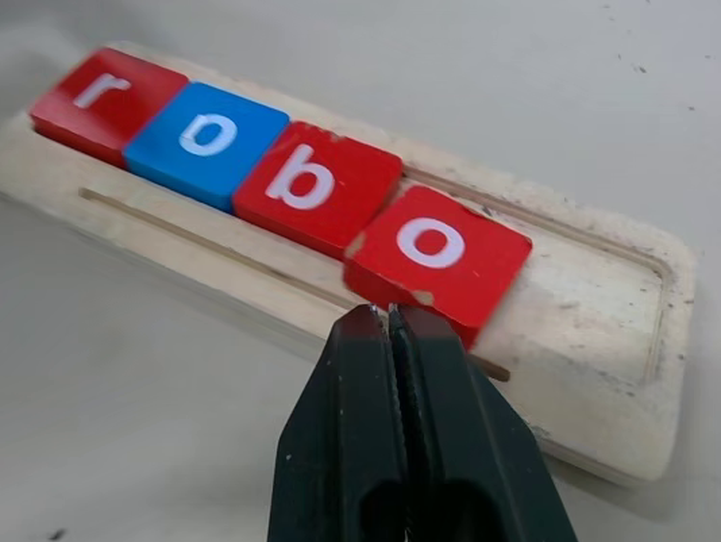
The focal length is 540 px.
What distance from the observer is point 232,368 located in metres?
0.108

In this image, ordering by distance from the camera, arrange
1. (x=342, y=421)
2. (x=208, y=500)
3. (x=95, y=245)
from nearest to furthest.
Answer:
(x=342, y=421) < (x=208, y=500) < (x=95, y=245)

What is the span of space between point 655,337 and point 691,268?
0.022m

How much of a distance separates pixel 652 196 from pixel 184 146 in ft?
0.385

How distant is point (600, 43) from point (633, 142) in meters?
0.044

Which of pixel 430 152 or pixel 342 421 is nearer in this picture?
pixel 342 421

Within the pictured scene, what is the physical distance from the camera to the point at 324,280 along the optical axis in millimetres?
114

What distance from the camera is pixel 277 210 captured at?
0.116 m

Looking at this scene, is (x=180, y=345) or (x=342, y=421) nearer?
(x=342, y=421)

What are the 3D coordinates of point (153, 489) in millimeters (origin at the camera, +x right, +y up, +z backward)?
(-38, -40, -96)

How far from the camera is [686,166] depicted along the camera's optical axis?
0.144 meters

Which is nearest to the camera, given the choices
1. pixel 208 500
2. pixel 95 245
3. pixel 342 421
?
pixel 342 421

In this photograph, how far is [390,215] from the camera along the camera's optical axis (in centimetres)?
11.6

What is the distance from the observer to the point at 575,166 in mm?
143

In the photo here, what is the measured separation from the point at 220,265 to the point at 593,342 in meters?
0.080

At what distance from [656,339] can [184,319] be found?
9.9 cm

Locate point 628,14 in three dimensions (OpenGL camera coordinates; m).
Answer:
(0.090, 0.086, -0.181)

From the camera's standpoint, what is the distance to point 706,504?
0.324 feet

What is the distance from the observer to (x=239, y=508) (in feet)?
0.312

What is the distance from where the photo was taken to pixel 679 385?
0.107 m

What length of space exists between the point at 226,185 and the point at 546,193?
75 mm

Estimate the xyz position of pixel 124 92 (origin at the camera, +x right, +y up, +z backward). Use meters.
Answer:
(-0.061, 0.046, -0.133)
